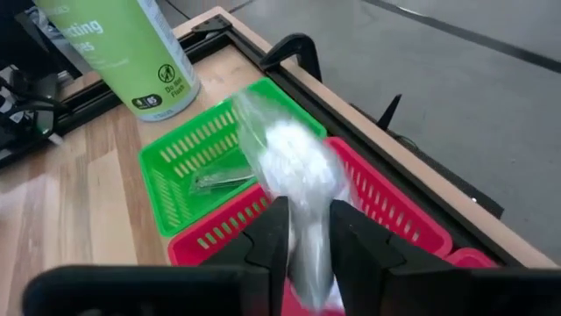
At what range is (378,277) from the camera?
6.2 cm

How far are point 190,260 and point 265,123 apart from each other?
0.430 feet

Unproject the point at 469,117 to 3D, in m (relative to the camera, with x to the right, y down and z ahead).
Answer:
(0.847, -0.185, 1.266)

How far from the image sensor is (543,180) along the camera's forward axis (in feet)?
3.356

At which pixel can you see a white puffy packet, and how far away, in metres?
[294,180], 0.110 metres

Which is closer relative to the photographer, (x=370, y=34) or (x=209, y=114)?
(x=209, y=114)

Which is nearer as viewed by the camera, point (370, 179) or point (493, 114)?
point (370, 179)

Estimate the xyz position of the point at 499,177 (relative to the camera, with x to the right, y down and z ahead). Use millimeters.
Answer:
(826, 72, 1065)

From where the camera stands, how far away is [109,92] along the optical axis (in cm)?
45.5

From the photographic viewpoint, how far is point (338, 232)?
88mm

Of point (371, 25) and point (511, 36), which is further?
point (371, 25)

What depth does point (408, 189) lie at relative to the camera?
9.03 inches

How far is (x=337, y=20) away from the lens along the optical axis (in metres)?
2.071

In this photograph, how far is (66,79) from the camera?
21.63 inches

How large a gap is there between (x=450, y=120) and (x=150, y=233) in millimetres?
1361

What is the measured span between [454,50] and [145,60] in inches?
67.90

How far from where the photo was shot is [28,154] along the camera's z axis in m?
0.427

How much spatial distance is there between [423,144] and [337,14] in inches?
53.75
